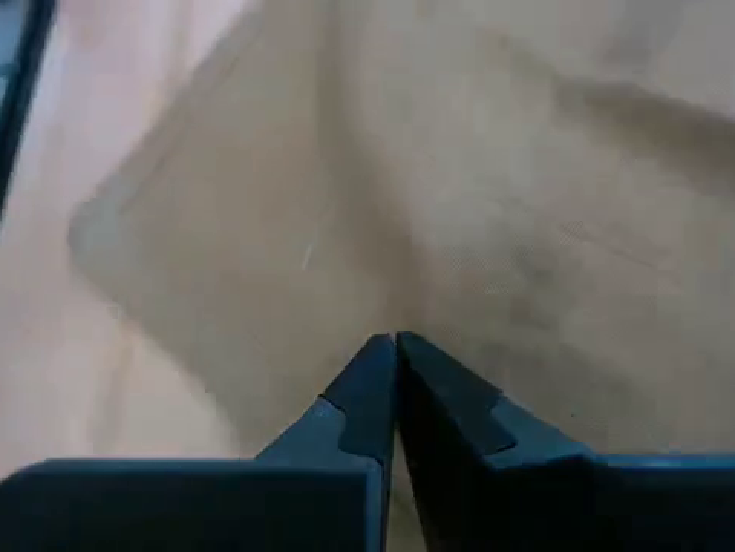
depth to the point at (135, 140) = 163 millimeters
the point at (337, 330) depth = 115 millimeters
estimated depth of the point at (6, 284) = 165 millimeters
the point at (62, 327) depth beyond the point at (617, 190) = 46 millimeters
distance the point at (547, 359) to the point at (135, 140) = 143 millimeters
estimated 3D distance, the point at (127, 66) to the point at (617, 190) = 167 millimeters
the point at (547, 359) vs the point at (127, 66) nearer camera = The point at (547, 359)
